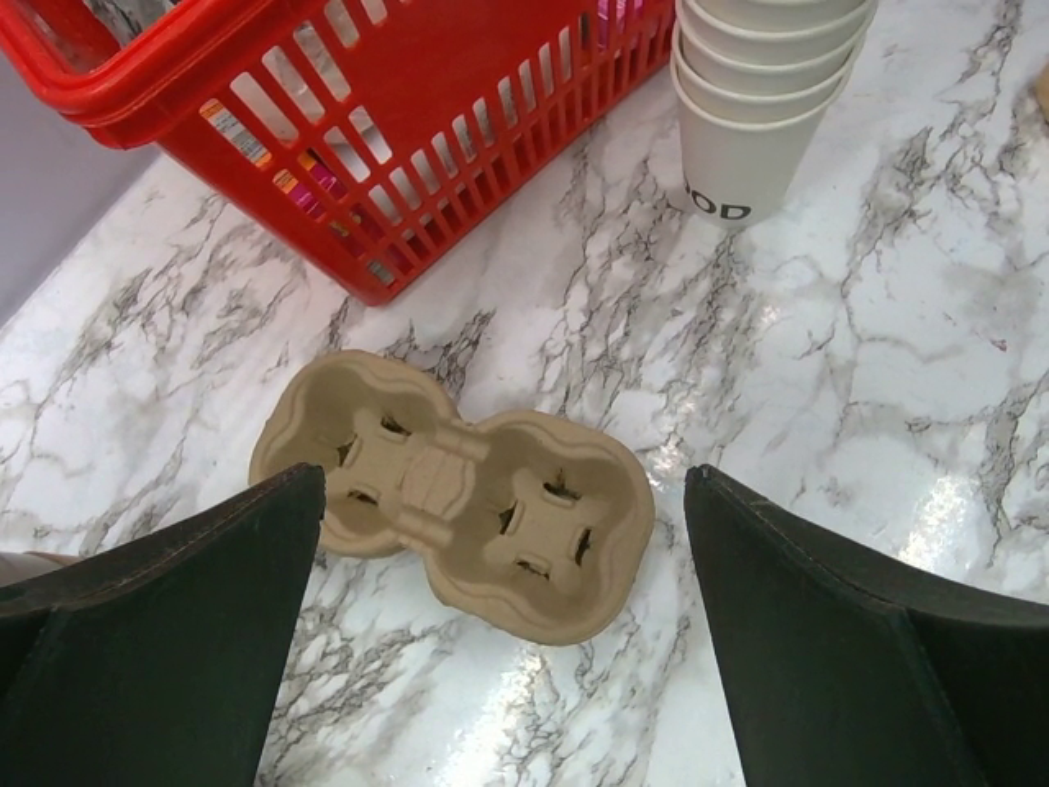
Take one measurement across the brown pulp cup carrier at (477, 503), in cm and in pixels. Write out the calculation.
True span ≈ 21.5 cm
Edge pixels: (266, 424), (639, 564)
Span in pixels = √((639 − 266)² + (564 − 424)²) = 398 px
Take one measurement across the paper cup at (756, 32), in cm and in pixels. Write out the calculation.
True span ≈ 6.5 cm
Edge pixels: (695, 32), (854, 32)
Span in pixels = 854 − 695 = 159 px
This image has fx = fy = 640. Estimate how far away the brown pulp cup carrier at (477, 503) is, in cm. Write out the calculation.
Depth = focal length × true span / span in pixels = 640 × 21.5 / 398 = 34.6 cm
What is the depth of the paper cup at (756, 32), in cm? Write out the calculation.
Depth = focal length × true span / span in pixels = 640 × 6.5 / 159 = 26.2 cm
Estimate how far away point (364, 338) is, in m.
0.439
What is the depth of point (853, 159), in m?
0.417
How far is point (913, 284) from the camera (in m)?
0.385
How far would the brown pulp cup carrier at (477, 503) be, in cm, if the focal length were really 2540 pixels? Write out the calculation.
Depth = focal length × true span / span in pixels = 2540 × 21.5 / 398 = 137.2 cm
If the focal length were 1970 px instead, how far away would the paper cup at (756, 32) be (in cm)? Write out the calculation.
Depth = focal length × true span / span in pixels = 1970 × 6.5 / 159 = 80.5 cm
